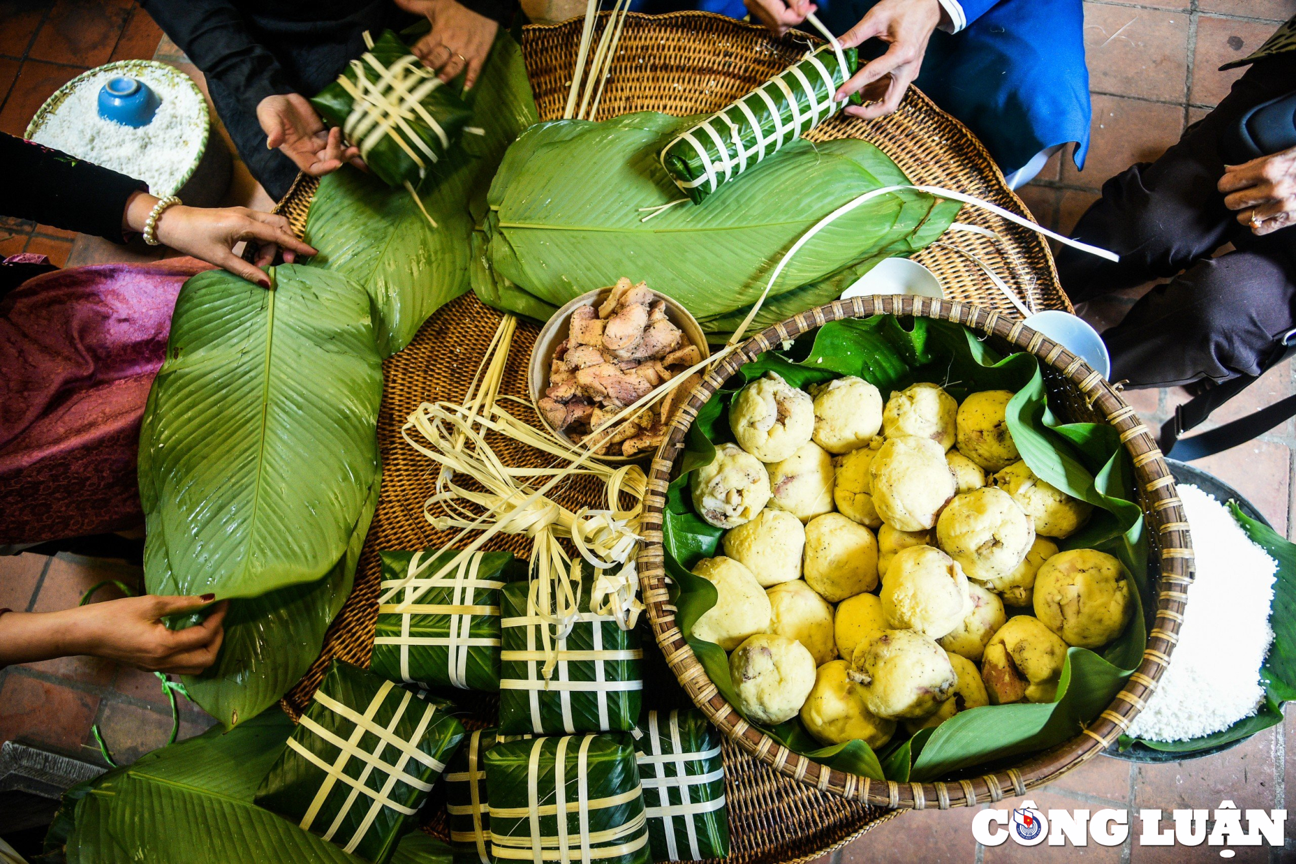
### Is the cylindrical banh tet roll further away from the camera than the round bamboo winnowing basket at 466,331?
no

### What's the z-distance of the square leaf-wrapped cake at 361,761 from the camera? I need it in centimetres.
72.1

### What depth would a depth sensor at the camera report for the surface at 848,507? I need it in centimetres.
73.3

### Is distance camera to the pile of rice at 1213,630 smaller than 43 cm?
no

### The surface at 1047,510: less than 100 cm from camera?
yes

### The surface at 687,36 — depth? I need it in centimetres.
92.9

